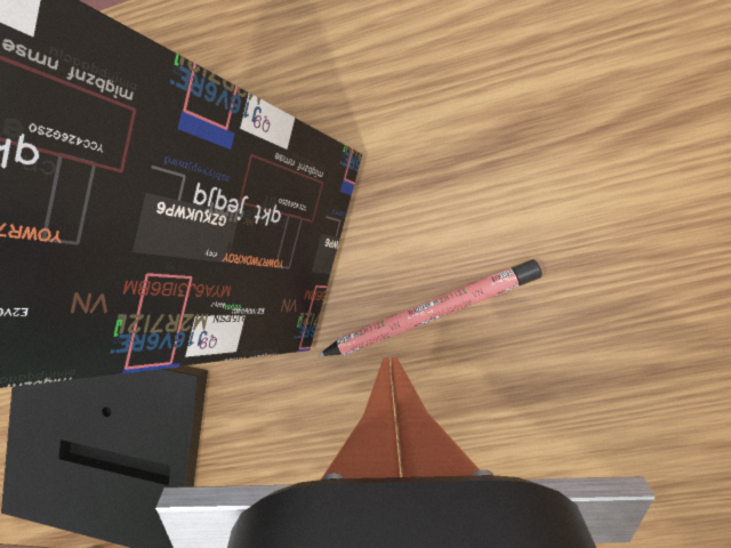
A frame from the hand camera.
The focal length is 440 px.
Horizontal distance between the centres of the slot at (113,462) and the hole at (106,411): 0.03 metres
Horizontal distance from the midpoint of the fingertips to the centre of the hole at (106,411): 0.21 metres
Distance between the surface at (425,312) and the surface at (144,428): 0.20 metres
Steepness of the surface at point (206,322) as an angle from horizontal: 64 deg
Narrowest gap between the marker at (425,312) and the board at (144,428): 0.08 metres
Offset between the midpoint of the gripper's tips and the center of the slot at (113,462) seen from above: 0.22 metres
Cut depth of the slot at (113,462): 0.01 metres
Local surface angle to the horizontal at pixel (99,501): 0 deg
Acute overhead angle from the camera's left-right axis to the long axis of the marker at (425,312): 23 deg
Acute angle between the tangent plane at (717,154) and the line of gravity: 90 deg
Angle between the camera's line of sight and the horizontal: 81 deg
